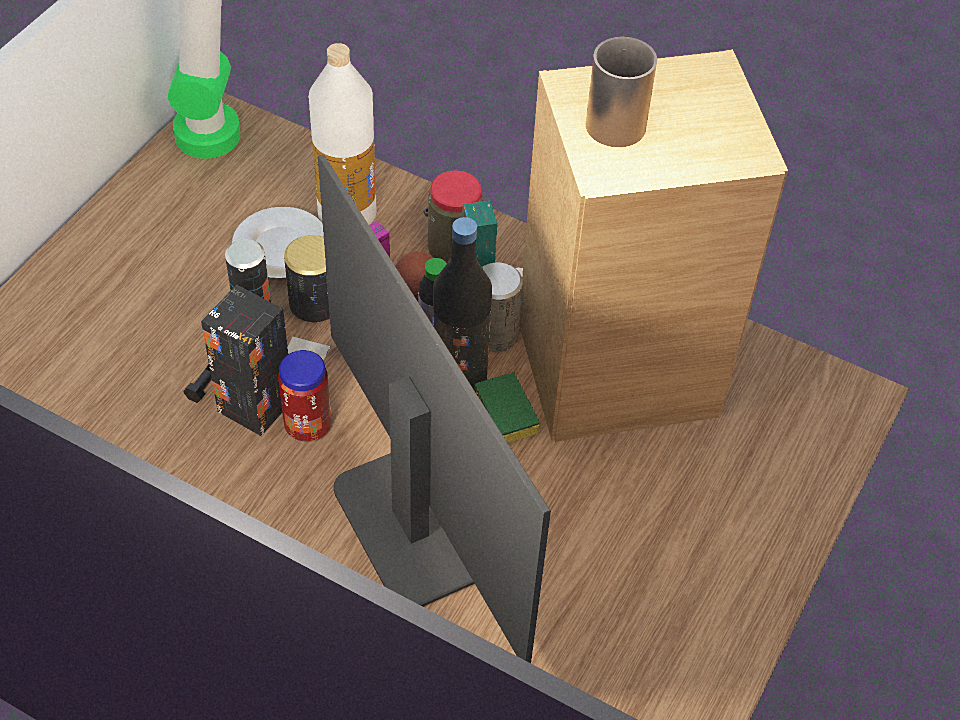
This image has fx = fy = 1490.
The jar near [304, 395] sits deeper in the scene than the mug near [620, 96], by 0.28 metres.
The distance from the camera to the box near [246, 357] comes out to 1.85 metres.
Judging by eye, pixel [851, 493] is 1.95 metres from the camera.
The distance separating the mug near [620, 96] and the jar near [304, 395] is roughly 0.57 metres.
